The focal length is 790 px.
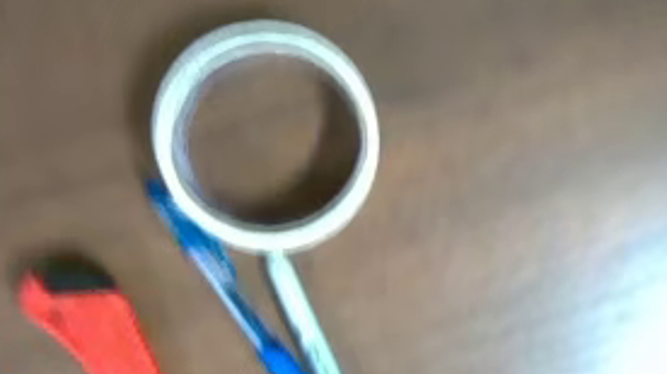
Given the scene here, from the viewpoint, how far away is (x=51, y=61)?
341 mm

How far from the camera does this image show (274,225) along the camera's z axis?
34.8 centimetres

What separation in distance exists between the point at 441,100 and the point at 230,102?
9.0cm

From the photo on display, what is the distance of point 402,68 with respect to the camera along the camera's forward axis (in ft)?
1.117

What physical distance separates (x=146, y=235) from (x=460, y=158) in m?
0.139

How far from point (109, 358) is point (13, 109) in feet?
0.359

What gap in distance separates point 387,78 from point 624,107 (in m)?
0.109

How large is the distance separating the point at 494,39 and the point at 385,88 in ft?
0.172

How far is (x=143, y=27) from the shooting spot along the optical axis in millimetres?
339

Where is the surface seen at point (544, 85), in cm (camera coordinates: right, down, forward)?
(9.5, -4.6, 34.2)

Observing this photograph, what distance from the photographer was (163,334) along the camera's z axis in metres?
0.356

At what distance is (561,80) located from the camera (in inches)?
13.43

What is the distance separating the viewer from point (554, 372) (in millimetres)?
360

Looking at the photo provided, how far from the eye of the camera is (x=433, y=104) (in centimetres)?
34.3

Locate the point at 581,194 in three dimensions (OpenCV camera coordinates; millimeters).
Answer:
(114, 3, 348)

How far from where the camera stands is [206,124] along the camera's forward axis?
0.344 metres

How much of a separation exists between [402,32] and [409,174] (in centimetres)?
6.2

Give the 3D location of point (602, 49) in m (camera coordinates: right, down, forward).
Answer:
(0.122, -0.062, 0.339)
